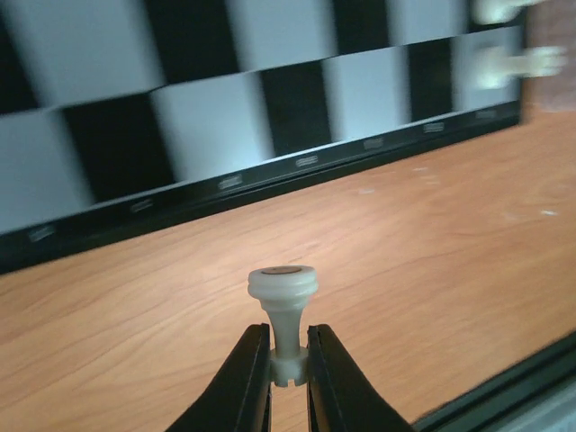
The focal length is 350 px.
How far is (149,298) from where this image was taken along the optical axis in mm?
149

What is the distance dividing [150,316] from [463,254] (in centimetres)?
17.8

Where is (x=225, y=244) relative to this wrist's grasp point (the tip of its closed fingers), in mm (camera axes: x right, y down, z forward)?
(-28, -23, 60)

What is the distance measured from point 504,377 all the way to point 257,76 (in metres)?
0.284

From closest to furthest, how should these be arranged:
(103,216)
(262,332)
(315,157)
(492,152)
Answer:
(262,332) < (103,216) < (315,157) < (492,152)

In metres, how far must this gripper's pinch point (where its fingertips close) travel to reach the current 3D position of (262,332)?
0.014

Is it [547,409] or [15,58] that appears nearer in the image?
[15,58]

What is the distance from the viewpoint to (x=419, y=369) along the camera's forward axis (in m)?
0.227

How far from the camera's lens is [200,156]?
12.4 cm

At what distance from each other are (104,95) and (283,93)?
0.060 meters

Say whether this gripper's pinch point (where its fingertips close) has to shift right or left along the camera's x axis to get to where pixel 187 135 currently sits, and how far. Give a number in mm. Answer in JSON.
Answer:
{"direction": "left", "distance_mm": 35}

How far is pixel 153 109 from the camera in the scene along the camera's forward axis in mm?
115

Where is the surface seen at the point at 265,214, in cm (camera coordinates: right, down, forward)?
(-0.9, -0.1, 15.8)

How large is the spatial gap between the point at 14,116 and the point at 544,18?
24.3 centimetres

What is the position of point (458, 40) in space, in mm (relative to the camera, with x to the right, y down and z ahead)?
(75, -76, 150)

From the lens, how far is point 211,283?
157mm

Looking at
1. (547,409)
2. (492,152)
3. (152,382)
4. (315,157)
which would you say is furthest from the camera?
(547,409)

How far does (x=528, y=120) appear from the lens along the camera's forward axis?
0.201 meters

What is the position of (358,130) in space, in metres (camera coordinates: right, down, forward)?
(0.030, -0.035, 0.144)

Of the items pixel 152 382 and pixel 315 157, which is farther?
pixel 152 382

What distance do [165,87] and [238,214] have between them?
0.060 meters

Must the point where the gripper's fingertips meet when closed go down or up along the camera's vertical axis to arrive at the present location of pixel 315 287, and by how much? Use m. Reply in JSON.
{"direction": "up", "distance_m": 0.018}

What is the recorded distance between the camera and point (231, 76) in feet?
0.395

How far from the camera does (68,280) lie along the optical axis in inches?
5.33

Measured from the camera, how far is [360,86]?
0.456 ft

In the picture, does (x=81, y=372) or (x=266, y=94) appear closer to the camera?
(x=266, y=94)

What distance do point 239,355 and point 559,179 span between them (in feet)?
0.812
